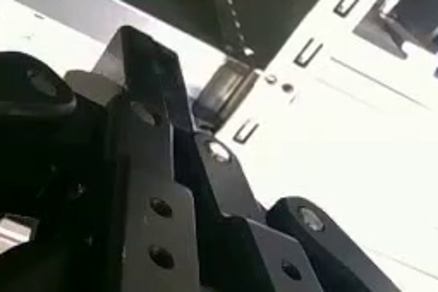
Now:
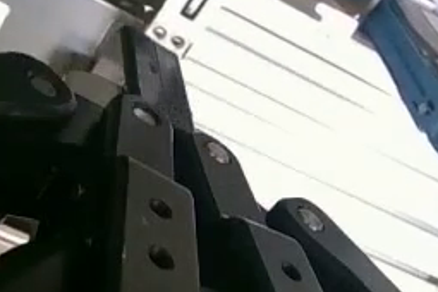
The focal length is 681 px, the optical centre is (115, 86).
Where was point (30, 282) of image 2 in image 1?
on the gripper
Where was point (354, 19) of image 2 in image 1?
[436, 56]
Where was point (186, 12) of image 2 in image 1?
[298, 61]
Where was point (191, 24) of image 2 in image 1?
[301, 72]
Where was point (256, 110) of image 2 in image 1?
[311, 131]
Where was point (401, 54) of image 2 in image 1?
out of view
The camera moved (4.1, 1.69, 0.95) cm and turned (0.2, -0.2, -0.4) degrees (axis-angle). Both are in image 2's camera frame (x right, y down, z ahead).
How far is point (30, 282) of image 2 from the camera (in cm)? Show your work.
Same point in image 1: it moves with the camera, so can't triangulate
Estimated depth ≈ 7.9 cm
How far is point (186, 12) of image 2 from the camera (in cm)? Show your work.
Same point in image 1: (298, 61)
Lens distortion: small
Corrected for the turn = (298, 61) rotated by (-0.2, 0.2, 0.4) degrees = (301, 65)
Parallax in x = 301 - 186 = 115 px
Pixels from centre = 301 - 115 = 186 px
Depth = (focal length × move right - pixels from centre × move ahead) / parallax = (681 × 4.1 - 186 × 0.95) / 115 = (2792.1 - 176.7) / 115 = 2615.4 / 115 = 22.7 cm
